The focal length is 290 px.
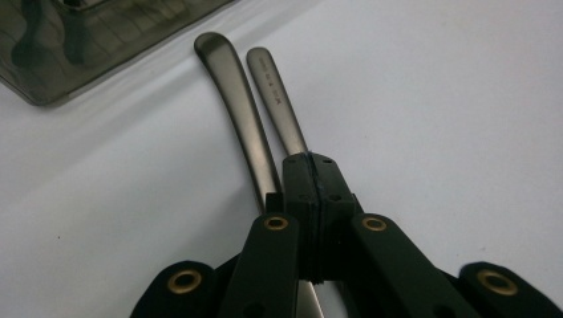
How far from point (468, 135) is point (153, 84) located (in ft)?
0.51

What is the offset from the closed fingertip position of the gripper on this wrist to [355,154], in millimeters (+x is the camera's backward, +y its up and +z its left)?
(-18, 10, -24)

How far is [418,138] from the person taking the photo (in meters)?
0.14

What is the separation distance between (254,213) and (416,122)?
8.9 cm

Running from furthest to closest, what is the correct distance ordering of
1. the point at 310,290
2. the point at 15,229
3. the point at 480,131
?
1. the point at 480,131
2. the point at 15,229
3. the point at 310,290

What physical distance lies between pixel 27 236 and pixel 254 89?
11.4 cm

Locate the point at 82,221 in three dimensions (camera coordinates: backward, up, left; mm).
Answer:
(-117, -26, 81)

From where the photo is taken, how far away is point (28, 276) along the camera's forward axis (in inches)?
4.27

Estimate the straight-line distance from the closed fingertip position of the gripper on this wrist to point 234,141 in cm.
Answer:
4.0

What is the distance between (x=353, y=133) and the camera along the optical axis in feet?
0.45

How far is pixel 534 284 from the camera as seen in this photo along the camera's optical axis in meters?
0.11

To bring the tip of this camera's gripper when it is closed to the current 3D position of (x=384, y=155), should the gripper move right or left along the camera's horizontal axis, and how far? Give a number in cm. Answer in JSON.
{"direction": "right", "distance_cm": 3.7}

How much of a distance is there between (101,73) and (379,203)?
0.14m

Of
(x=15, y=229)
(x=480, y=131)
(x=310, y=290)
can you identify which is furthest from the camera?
(x=480, y=131)

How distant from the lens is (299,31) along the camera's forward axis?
0.16m

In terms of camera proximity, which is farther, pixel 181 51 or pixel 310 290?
pixel 181 51

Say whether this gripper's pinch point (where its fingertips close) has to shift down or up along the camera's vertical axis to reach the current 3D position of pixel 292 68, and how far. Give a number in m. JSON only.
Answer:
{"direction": "up", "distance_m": 0.055}

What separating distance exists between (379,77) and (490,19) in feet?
0.28

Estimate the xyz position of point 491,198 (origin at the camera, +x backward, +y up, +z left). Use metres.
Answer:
(-0.125, -0.017, -0.092)

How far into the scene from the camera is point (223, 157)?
0.13 meters

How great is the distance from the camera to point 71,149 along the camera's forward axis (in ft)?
0.42

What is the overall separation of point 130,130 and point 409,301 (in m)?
0.13

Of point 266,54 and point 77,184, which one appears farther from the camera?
point 266,54

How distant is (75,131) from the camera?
13.3 centimetres

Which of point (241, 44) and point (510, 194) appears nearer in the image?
point (510, 194)

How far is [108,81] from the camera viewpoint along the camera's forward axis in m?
0.14

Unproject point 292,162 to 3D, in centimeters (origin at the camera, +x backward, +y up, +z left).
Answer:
(-9.6, -0.1, -0.4)
